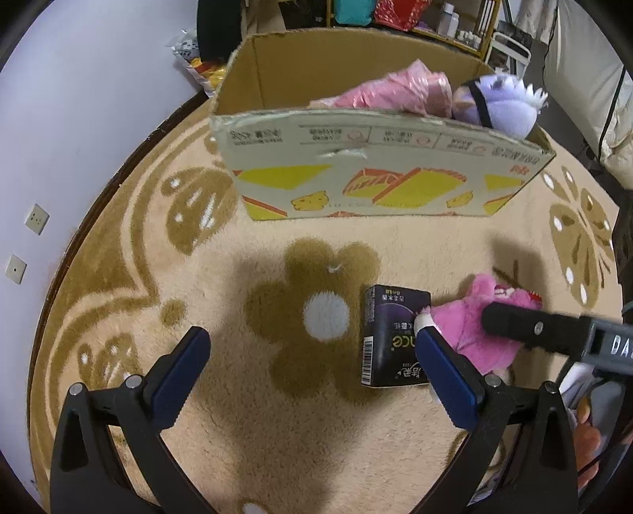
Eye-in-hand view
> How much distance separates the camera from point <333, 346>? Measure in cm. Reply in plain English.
The depth of point <333, 346> is 16.0 centimeters.
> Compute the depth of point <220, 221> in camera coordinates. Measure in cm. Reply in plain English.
Measured from the camera, point <220, 221> is 19.9 centimeters away.
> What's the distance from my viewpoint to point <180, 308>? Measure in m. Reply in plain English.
Along the camera's viewing axis, point <180, 308> is 0.167 meters out.
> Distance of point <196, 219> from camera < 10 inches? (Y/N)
Y
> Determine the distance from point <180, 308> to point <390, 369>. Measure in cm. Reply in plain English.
distance from point <180, 308> to point <390, 369> is roughly 15.6 centimeters
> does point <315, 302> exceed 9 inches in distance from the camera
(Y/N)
N
